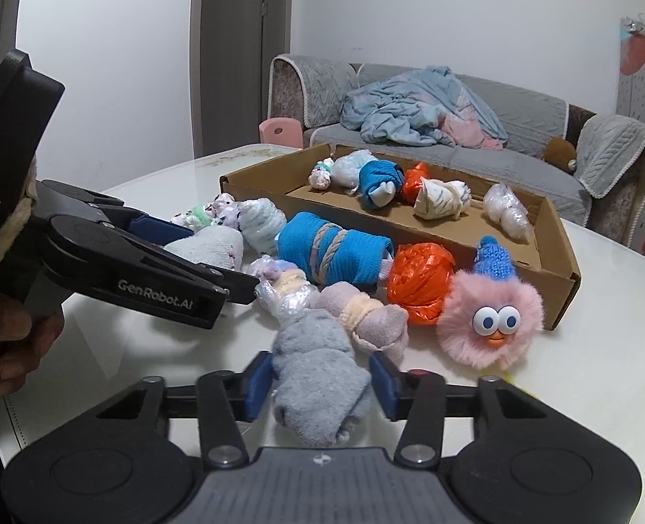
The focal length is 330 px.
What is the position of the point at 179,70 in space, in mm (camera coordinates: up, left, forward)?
(894, 652, 1216)

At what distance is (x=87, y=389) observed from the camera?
0.476 feet

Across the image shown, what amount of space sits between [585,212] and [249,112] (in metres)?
2.015

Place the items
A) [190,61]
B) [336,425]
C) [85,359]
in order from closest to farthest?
[336,425] < [85,359] < [190,61]

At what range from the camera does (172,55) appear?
3.766 ft

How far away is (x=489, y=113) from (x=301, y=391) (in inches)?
66.17

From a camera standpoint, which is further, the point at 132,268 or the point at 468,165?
the point at 468,165

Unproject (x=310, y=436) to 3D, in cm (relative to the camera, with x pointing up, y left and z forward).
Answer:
(-6.3, 0.4, 10.7)

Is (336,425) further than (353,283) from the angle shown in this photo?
No

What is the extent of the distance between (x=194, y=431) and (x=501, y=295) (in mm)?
175

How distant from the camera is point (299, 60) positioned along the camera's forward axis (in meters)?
1.252

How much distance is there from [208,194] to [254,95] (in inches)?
74.46

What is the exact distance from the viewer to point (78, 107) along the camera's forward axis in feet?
2.905

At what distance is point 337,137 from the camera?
129.5 centimetres

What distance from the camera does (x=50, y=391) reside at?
0.451 ft

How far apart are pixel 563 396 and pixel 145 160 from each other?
154.3cm

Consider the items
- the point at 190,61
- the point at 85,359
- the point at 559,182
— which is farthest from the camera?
the point at 190,61

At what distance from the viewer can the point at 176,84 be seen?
123.9 cm

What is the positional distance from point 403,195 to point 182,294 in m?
0.301

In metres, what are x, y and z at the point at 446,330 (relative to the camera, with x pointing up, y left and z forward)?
(-0.039, -0.071, 0.177)

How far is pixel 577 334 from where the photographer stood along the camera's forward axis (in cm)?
19.6

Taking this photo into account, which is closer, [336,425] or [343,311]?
[336,425]

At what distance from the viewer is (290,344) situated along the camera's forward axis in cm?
13.3
